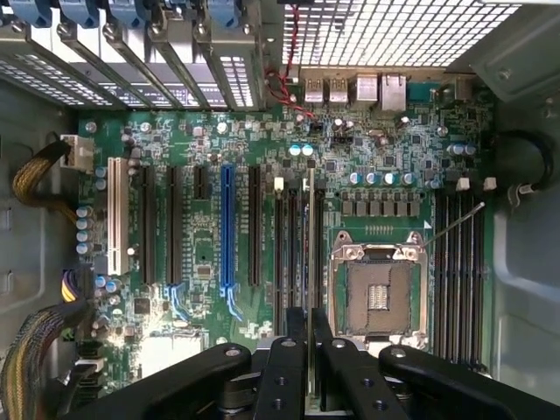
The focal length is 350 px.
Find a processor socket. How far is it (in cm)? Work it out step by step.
Location: (381, 293)
Edges: (327, 288), (427, 290)
Size in the image = √((427 - 327)² + (290 - 288)²) = 100 px
True size ≈ 7.8 cm
Distance = focal length · true size / size in the image = 350 · 7.8 / 100 = 27.3 cm
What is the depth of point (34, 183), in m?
0.20
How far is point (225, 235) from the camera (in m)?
0.26
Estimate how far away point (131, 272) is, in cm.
26.4
